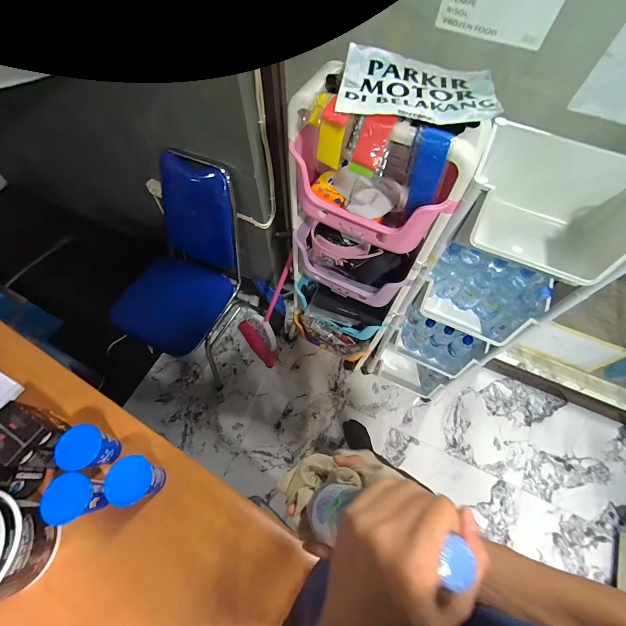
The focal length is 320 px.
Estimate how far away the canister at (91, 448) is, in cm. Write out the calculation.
Endpoints: (53, 460), (120, 444)
True span ~ 15.6 cm
Apparent span = sqrt((120 - 53)**2 + (460 - 444)**2) = 69 px
Distance from the camera = focal length * true span / apparent span = 320 * 15.6 / 69 = 72.3 cm
